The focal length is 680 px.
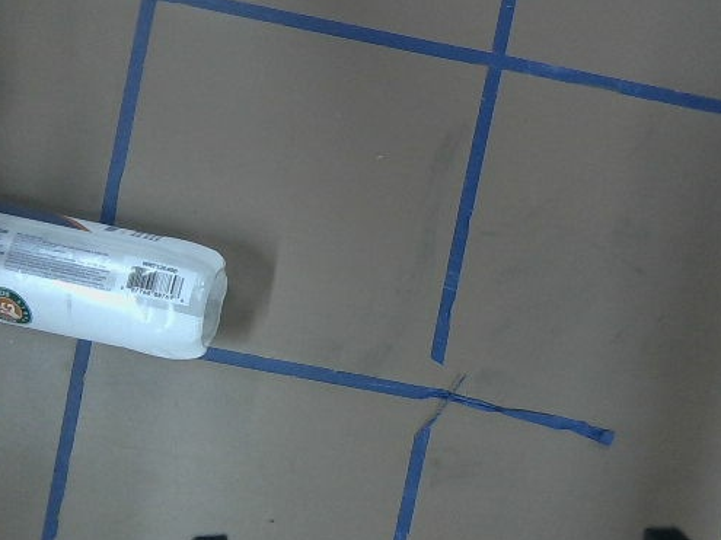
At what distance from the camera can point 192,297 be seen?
1.329 feet

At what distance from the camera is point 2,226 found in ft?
1.342

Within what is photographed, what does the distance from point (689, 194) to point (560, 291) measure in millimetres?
116

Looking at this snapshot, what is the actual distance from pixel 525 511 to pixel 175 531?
249 millimetres

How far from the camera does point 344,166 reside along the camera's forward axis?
0.476m

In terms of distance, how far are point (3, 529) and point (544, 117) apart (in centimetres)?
47.7

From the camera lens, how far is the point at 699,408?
47.5 centimetres

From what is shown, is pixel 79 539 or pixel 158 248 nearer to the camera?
pixel 158 248

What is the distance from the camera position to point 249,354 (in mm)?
474

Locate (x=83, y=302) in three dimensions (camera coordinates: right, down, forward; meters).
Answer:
(-0.162, 0.019, 0.402)

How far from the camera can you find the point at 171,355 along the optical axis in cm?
41.7

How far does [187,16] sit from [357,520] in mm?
370

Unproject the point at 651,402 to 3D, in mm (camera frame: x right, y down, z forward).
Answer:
(209, 95, 475)

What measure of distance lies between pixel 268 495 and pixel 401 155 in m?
0.257

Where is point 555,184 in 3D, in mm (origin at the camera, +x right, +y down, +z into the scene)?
(137, -60, 476)

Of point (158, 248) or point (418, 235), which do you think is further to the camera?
point (418, 235)

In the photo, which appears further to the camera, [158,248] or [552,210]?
[552,210]

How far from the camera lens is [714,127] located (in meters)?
0.477

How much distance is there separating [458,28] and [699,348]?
28.5cm

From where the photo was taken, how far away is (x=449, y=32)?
18.76 inches

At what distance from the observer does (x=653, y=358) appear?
1.559ft
